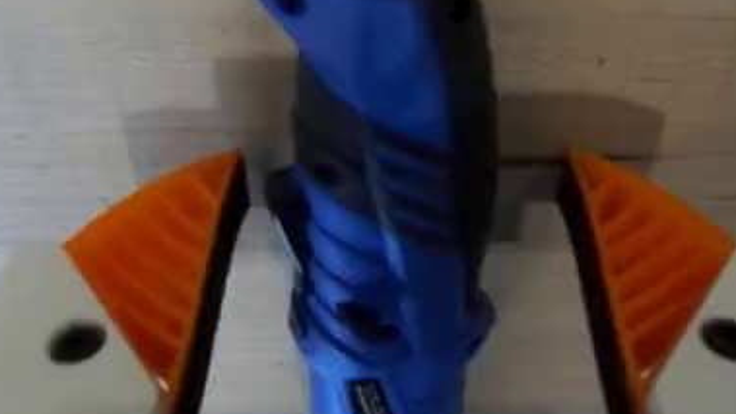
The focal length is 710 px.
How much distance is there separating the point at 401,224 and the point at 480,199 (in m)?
0.02

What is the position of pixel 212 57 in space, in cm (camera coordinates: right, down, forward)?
(-4.0, -3.8, 18.0)

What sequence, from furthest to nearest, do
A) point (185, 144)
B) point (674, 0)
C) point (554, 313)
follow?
point (554, 313)
point (185, 144)
point (674, 0)

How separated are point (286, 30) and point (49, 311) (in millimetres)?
85

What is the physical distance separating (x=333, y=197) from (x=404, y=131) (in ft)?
0.09

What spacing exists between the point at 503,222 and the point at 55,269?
0.12 m

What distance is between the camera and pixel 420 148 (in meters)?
0.18

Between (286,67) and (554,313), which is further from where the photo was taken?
(554,313)

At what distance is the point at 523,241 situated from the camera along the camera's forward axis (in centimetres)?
21.5

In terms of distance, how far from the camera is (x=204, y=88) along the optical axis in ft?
0.61

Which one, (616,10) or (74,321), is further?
(616,10)

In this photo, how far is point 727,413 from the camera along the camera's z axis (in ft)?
0.36

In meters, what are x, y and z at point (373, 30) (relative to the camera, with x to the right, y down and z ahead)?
(0.001, -0.043, 0.169)

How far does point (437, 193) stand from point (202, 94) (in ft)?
0.22

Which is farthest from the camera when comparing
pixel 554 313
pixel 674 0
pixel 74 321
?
pixel 554 313

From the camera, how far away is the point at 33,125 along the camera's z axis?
0.20 metres

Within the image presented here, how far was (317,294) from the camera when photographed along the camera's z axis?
208 millimetres

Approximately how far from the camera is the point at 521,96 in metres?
0.18

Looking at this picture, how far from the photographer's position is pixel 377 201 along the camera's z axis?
0.592ft

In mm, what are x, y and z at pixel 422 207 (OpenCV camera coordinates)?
(13, 0, 169)

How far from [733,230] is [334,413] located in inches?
5.24

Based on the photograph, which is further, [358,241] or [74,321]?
[358,241]

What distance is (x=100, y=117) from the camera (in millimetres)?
193
